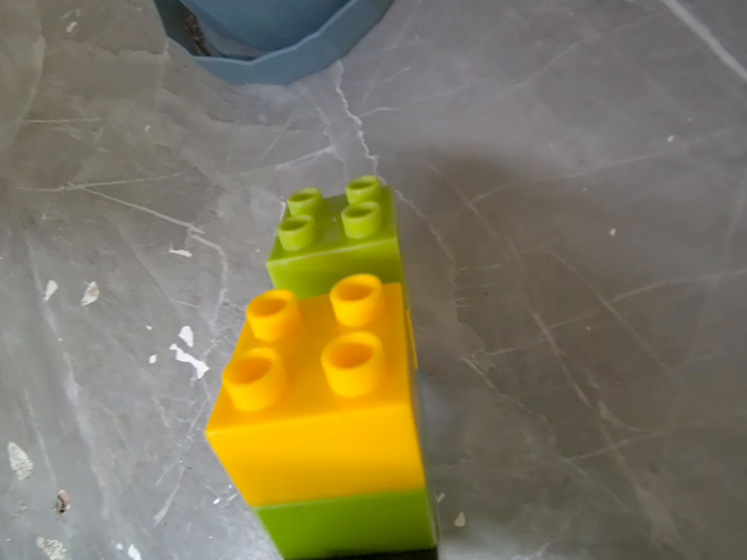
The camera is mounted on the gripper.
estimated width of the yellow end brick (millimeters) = 33
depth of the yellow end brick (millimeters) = 67
